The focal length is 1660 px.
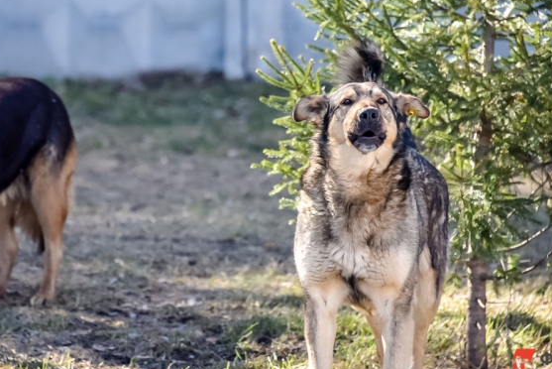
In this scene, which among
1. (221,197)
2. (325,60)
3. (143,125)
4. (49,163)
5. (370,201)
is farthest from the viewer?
(143,125)

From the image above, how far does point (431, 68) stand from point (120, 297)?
4.42 meters

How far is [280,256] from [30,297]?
120 inches

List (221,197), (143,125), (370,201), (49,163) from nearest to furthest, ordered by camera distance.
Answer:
(370,201), (49,163), (221,197), (143,125)

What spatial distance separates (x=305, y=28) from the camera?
26.7 meters

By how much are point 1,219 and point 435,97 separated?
16.6ft

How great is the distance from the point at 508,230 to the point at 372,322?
3.54 feet

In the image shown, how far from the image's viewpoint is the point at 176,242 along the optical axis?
53.3ft

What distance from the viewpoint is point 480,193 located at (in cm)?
933

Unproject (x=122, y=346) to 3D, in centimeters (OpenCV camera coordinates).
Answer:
(-101, 106, 1087)

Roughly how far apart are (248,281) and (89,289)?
52.5 inches

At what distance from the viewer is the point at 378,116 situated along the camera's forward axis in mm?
8018

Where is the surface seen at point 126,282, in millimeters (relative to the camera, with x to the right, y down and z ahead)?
(-1228, 801, 13612)

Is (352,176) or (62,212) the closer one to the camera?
(352,176)

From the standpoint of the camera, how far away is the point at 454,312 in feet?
39.0

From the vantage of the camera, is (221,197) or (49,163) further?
(221,197)

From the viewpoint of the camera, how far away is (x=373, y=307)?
8178mm

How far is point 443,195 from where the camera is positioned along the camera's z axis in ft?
30.5

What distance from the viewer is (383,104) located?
8268mm

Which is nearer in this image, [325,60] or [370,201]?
[370,201]

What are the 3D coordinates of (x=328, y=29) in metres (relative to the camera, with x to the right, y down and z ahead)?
(0.32, -0.94, 10.04)

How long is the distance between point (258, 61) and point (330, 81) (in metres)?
17.3

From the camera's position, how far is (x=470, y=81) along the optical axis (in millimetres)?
9404
